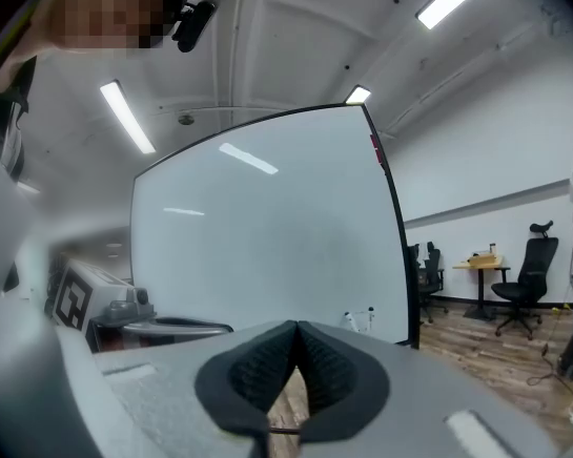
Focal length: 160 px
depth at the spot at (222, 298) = 51.0 cm
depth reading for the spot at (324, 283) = 45.1 cm
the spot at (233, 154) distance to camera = 58.0 cm
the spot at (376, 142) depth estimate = 48.1 cm
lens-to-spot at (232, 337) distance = 7.4 cm
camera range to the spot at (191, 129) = 237.8 cm
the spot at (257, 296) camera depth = 48.7 cm
